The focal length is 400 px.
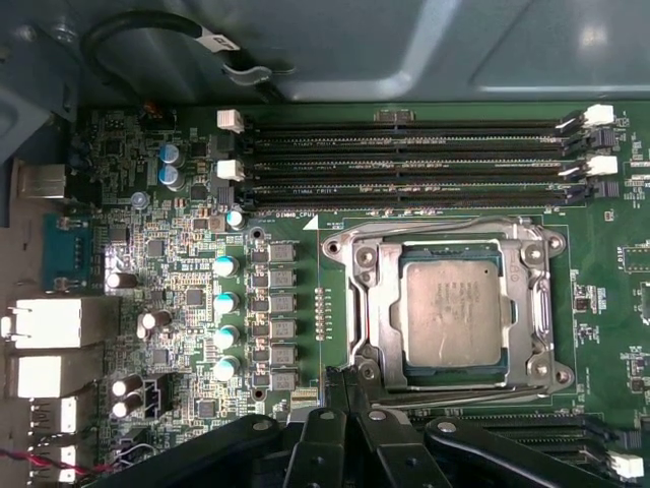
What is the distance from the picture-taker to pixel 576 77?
6.41 inches

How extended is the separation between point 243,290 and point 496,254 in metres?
0.108

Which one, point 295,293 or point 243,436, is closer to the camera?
point 243,436

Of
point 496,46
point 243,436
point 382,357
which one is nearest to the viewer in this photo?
point 243,436

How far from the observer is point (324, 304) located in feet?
0.564

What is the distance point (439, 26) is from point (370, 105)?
0.052 metres

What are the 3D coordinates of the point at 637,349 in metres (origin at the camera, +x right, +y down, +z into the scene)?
(0.135, 0.042, 0.171)

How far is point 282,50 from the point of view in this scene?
14.7 cm

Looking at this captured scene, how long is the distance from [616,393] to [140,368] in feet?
0.667

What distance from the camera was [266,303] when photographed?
17.2cm

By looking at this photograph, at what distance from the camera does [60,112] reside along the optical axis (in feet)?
0.434

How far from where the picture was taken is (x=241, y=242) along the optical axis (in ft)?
0.569

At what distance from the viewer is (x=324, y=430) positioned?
101mm

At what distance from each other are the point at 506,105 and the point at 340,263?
10.2 centimetres

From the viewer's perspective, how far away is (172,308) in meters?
0.172

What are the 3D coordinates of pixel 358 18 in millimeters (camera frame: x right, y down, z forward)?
(11, -76, 131)

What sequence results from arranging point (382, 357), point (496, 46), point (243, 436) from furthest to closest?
point (382, 357)
point (496, 46)
point (243, 436)

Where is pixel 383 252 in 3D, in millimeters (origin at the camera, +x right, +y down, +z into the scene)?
(25, 0, 167)

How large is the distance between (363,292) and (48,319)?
0.117 meters

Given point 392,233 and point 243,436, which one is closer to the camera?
point 243,436

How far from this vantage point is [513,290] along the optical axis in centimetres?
16.6

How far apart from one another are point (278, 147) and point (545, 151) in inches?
4.56

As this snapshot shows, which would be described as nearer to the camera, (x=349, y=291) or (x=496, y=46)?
(x=496, y=46)
